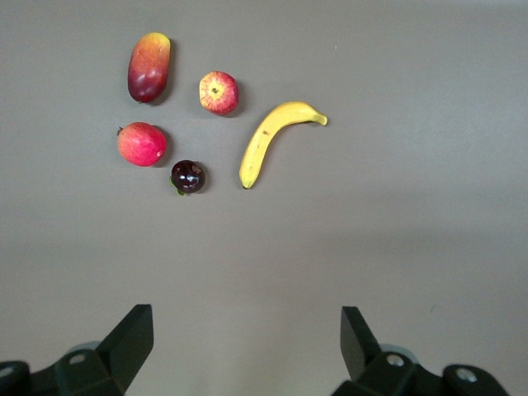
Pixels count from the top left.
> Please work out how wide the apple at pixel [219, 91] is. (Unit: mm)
64 millimeters
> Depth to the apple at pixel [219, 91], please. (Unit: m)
0.525 meters
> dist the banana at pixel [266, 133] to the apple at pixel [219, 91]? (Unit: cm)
10.3 centimeters
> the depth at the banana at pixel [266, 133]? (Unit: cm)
55.5 centimeters
